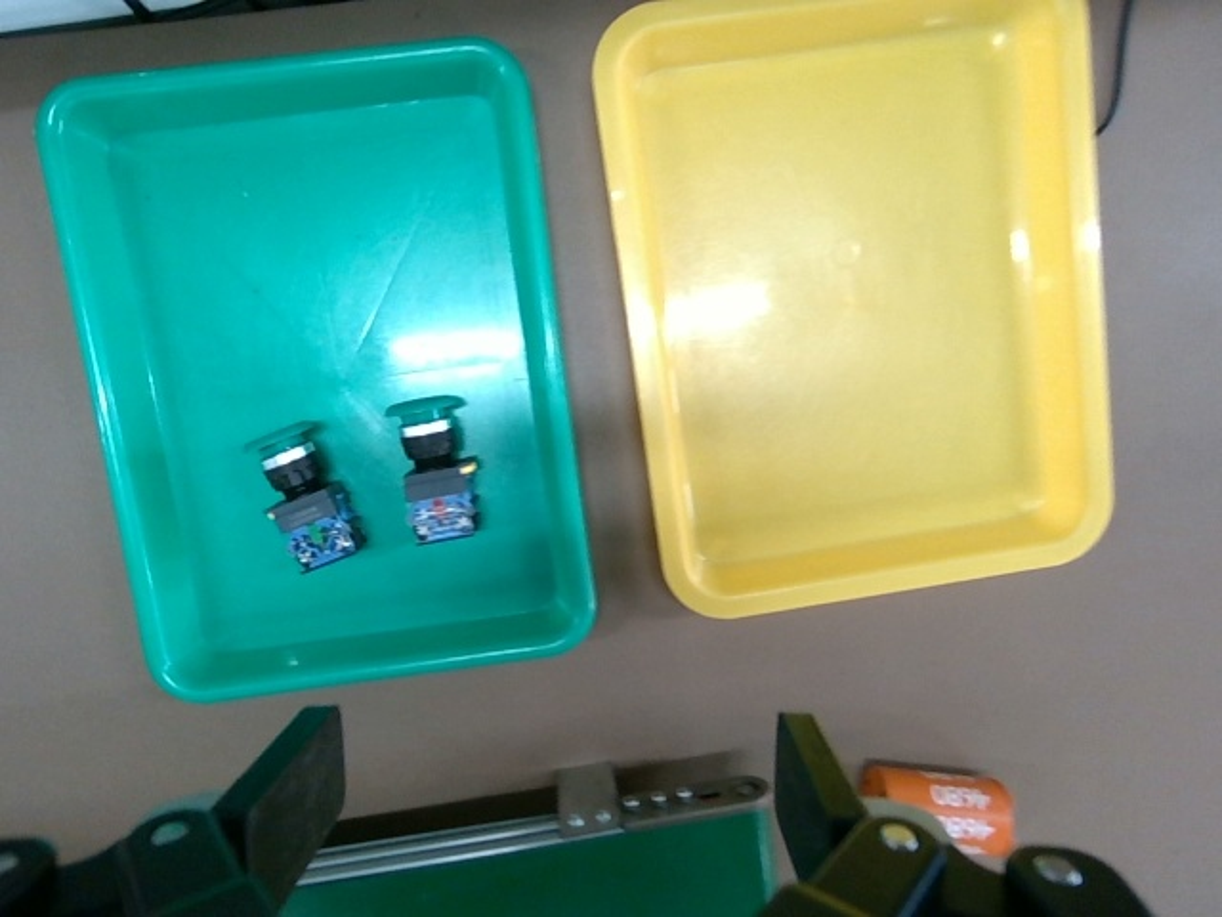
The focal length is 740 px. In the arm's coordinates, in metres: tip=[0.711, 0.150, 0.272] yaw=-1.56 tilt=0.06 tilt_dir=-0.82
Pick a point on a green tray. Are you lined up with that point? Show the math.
Green tray: at (302, 237)
Where the gripper would land: (573, 533)
Offset right in the picture ≈ -0.148 m
Offset up in the picture ≈ 0.167 m
Picture right, in the arm's axes = (cos(yaw), sin(yaw)) = (cos(-1.56), sin(-1.56)) = (0.011, -1.000)
Picture up, in the arm's axes = (-sin(yaw), cos(yaw)) = (1.000, 0.011)
Move = offset right × picture right + offset up × picture up = -0.148 × (0.011, -1.000) + 0.167 × (1.000, 0.011) = (0.165, 0.150) m
New position = tip + move = (0.711, 0.150) + (0.165, 0.150) = (0.876, 0.300) m
Distance to move = √(0.165² + 0.150²) = 0.223 m
Lined up (within 0.02 m)? 0.223 ≥ 0.02, so no
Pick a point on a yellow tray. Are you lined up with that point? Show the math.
Yellow tray: at (850, 182)
Where the gripper would land: (573, 533)
Offset right in the picture ≈ 0.162 m
Offset up in the picture ≈ 0.196 m
Picture right, in the arm's axes = (cos(yaw), sin(yaw)) = (cos(-1.56), sin(-1.56)) = (0.011, -1.000)
Picture up, in the arm's axes = (-sin(yaw), cos(yaw)) = (1.000, 0.011)
Move = offset right × picture right + offset up × picture up = 0.162 × (0.011, -1.000) + 0.196 × (1.000, 0.011) = (0.198, -0.160) m
New position = tip + move = (0.711, 0.150) + (0.198, -0.160) = (0.909, -0.010) m
Distance to move = √(0.198² + (-0.160)²) = 0.255 m
Lined up (within 0.02 m)? 0.255 ≥ 0.02, so no
